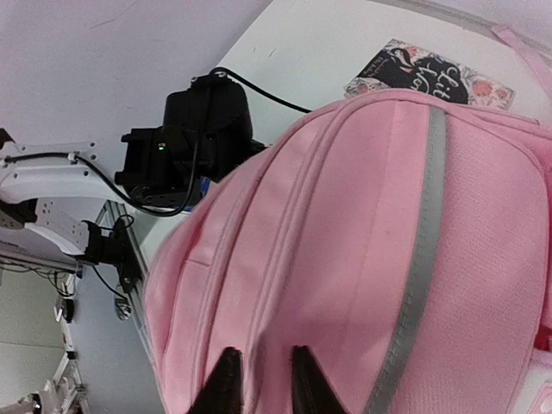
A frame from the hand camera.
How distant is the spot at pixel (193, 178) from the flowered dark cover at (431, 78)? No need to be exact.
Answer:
13 inches.
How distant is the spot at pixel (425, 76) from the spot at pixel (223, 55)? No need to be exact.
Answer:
20 inches.
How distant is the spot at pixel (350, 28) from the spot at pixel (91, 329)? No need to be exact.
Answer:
37 inches.
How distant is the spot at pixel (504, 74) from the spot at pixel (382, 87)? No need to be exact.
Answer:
7 inches.
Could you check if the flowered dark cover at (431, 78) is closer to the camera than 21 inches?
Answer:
Yes.
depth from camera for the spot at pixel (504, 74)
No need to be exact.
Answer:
11 inches.
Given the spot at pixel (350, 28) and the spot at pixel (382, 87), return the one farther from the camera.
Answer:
The spot at pixel (350, 28).
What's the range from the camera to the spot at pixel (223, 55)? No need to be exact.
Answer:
26 inches.
